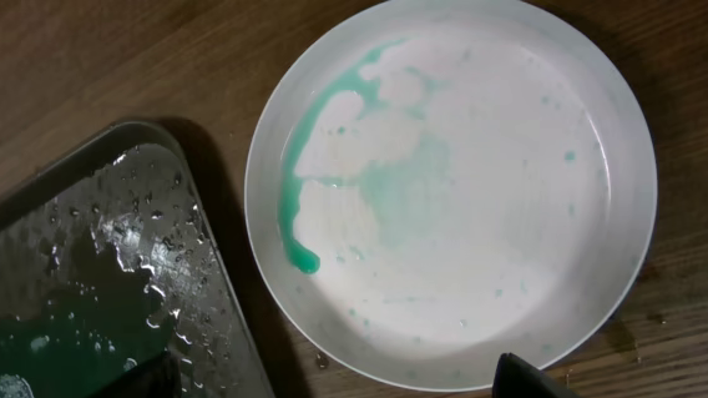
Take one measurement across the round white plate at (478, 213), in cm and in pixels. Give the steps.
Real size ≈ 19.4 cm
Opposite edges: (244, 196), (657, 196)
Size in the image = 657 - 244 = 413 px
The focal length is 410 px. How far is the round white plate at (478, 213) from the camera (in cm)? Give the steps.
Distance from the camera = focal length × real size / size in the image = 410 × 19.4 / 413 = 19.3 cm
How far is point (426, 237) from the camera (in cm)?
21.6
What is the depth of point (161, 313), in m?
0.270
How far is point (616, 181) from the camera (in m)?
0.180
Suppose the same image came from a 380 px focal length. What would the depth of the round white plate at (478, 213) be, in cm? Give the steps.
Distance from the camera = focal length × real size / size in the image = 380 × 19.4 / 413 = 17.8 cm
